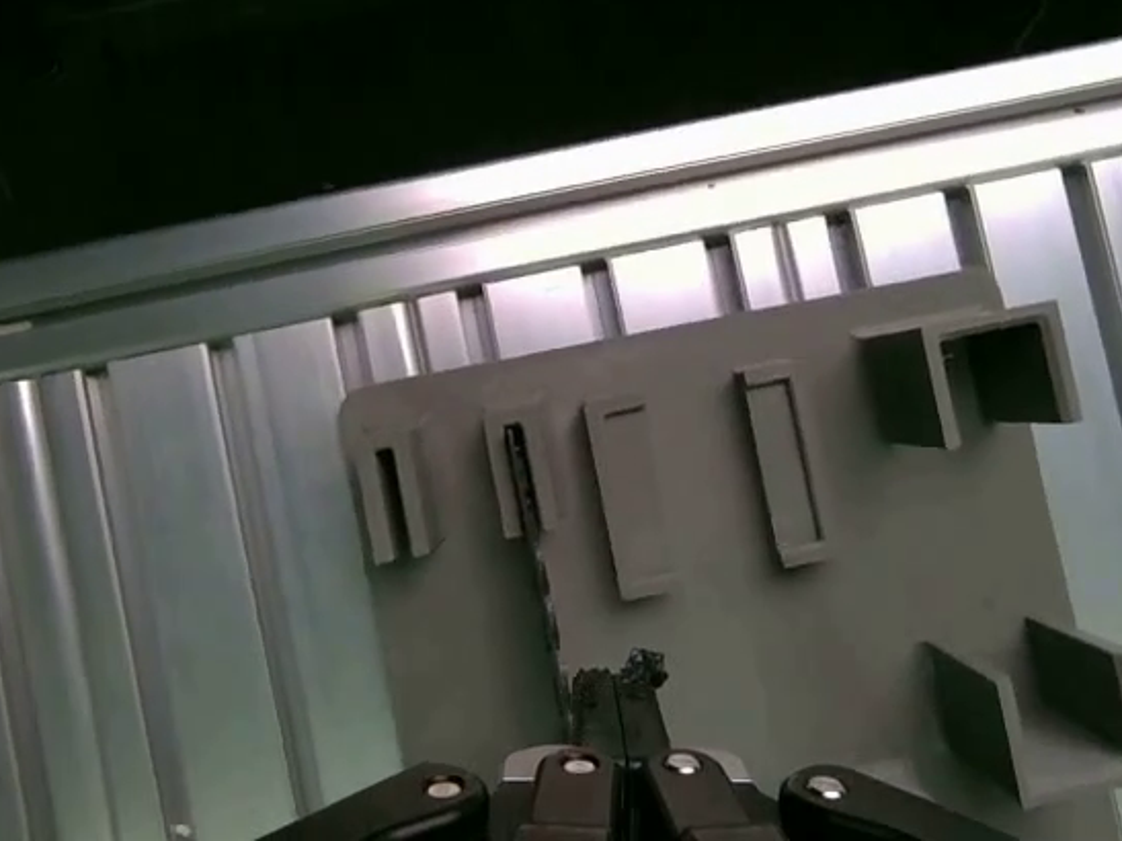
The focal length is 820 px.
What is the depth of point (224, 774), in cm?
24.5
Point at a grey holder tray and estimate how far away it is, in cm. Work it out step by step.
Position in the image: (839, 585)
Opposite edges: (390, 676), (1057, 551)
Apparent span = sqrt((1057 - 390)**2 + (676 - 551)**2) = 679 px
True span ~ 20.6 cm
Distance from the camera = focal length * true span / apparent span = 820 * 20.6 / 679 = 24.9 cm
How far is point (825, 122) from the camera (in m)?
0.256
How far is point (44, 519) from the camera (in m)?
0.247
